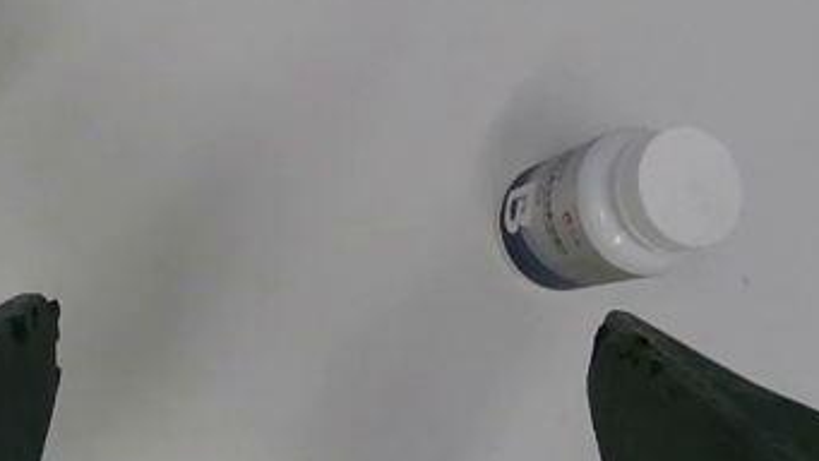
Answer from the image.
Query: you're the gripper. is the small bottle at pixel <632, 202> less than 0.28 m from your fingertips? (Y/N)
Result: Y
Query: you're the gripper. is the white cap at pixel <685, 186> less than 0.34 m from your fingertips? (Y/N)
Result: Y
